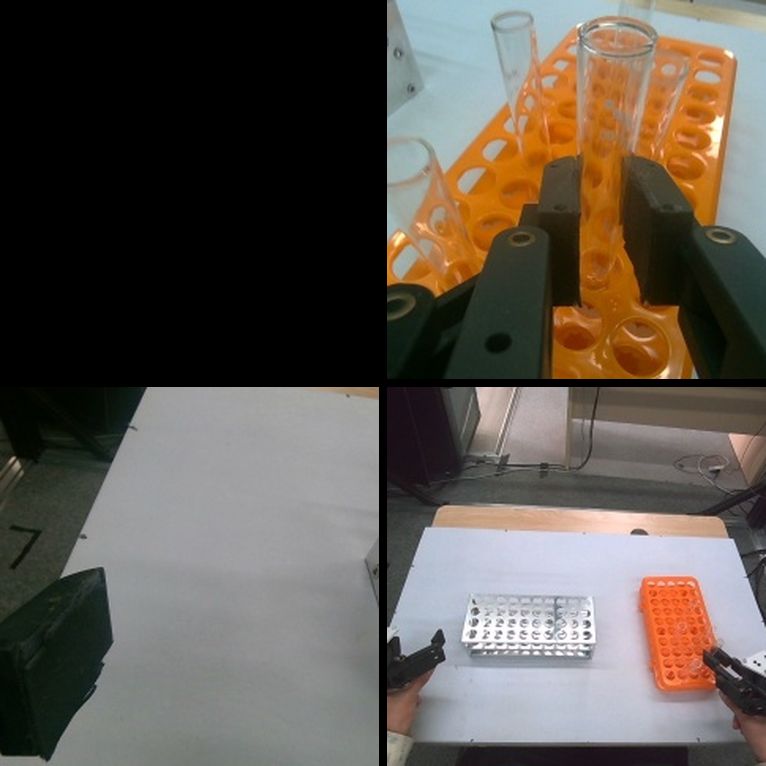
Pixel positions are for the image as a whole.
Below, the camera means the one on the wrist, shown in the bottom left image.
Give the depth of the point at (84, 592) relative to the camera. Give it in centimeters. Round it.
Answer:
8 cm
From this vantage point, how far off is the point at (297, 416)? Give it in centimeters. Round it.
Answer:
30 cm
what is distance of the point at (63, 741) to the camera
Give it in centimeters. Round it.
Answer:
13 cm
